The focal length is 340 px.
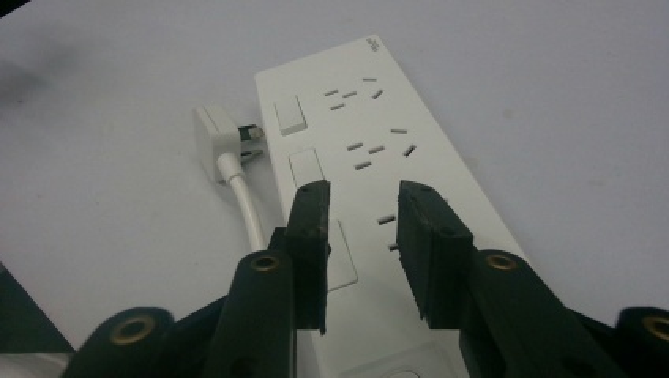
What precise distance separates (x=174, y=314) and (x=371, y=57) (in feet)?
0.593

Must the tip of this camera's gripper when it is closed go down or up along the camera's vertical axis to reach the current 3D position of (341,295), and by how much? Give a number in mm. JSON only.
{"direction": "down", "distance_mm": 35}

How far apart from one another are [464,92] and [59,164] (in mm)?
286

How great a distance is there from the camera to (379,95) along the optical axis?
0.192m

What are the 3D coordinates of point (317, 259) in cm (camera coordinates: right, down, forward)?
(-0.3, 1.5, 7.5)

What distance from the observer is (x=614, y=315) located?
5.33 inches

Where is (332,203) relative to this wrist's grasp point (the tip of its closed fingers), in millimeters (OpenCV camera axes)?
(-10, 1, 45)

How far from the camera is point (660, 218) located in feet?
0.503

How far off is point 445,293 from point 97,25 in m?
0.441

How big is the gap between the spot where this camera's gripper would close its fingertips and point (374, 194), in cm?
4.6

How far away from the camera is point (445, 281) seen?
7.5 centimetres

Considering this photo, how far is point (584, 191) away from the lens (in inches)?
6.55

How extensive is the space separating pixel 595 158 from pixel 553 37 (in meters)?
0.104

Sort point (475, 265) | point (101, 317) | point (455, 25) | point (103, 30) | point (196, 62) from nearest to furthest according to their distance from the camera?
point (475, 265), point (101, 317), point (455, 25), point (196, 62), point (103, 30)

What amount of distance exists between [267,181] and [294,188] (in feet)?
0.143

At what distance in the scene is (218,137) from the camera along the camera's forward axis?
18.4cm

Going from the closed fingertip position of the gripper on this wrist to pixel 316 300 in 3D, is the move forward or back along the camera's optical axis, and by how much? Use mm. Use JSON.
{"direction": "back", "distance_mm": 36}

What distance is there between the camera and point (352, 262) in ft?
0.459

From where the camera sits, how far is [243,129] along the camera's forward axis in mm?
204

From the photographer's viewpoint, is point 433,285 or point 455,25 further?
point 455,25

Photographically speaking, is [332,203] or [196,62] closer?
[332,203]

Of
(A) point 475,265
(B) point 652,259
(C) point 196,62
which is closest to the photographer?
(A) point 475,265

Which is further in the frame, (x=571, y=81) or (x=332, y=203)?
(x=571, y=81)

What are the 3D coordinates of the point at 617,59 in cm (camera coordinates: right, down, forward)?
(17.4, -8.0, 20.9)

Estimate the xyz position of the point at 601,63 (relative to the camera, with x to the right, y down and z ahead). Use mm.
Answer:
(165, -77, 210)

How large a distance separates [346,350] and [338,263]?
0.033 metres

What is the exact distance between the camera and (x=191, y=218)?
0.199 m
